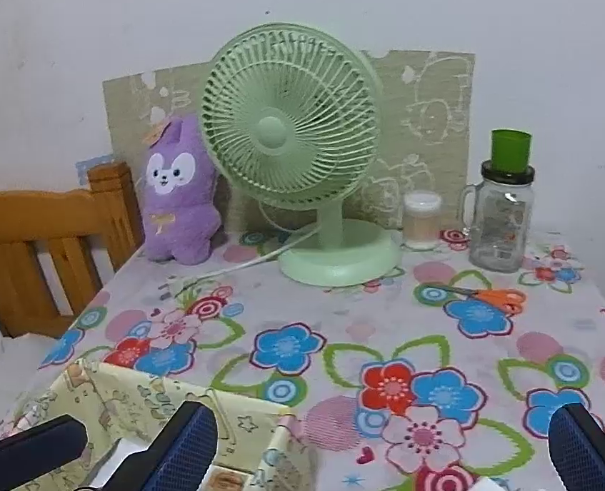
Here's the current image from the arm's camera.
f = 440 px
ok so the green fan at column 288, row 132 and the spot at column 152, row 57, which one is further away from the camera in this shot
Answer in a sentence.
Checking the green fan at column 288, row 132 against the spot at column 152, row 57, the farther from the camera turns out to be the spot at column 152, row 57.
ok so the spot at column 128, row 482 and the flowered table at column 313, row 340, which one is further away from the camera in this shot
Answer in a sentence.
Checking the spot at column 128, row 482 against the flowered table at column 313, row 340, the farther from the camera turns out to be the flowered table at column 313, row 340.
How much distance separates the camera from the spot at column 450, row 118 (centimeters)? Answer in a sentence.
The estimated depth of the spot at column 450, row 118 from the camera is 61.4 cm.
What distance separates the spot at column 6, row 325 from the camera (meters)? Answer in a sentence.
From the viewpoint of this photo, the spot at column 6, row 325 is 0.921 m away.
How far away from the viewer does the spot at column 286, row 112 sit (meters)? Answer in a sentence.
From where the picture was taken, the spot at column 286, row 112 is about 0.432 m away.
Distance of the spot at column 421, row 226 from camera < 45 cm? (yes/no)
no
